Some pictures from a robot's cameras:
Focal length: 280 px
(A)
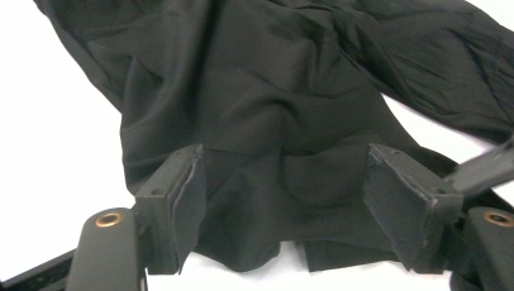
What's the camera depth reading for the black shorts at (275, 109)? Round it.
0.18 m

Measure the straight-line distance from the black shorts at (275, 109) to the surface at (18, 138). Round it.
0.15 m

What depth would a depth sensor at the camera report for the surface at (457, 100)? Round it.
0.23 m

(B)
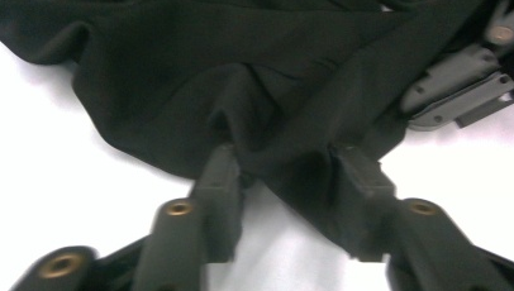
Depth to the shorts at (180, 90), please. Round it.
0.11 m

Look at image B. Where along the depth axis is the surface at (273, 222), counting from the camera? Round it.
0.10 m

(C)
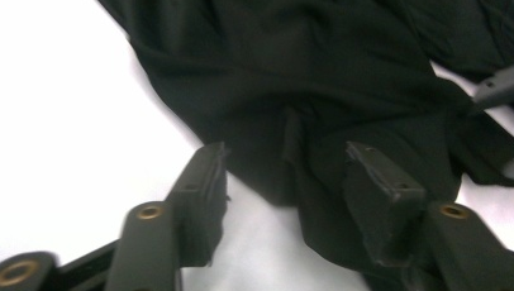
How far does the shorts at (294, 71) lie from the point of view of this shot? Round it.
0.16 m

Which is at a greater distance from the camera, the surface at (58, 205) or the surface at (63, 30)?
The surface at (63, 30)

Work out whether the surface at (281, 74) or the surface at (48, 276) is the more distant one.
The surface at (281, 74)

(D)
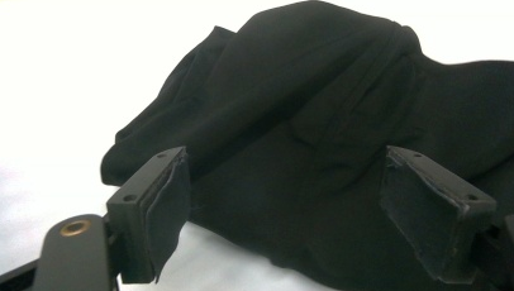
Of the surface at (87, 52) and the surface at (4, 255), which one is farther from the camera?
The surface at (87, 52)

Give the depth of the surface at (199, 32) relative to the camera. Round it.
0.21 m

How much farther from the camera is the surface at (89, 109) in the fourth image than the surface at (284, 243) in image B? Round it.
0.05 m

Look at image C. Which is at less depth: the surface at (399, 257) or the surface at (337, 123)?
The surface at (399, 257)

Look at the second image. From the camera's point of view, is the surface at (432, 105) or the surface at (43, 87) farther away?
The surface at (432, 105)

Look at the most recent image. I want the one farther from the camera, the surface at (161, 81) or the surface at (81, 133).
The surface at (161, 81)

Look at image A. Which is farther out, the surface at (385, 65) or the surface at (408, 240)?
The surface at (385, 65)

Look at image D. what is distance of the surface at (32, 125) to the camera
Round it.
0.15 m

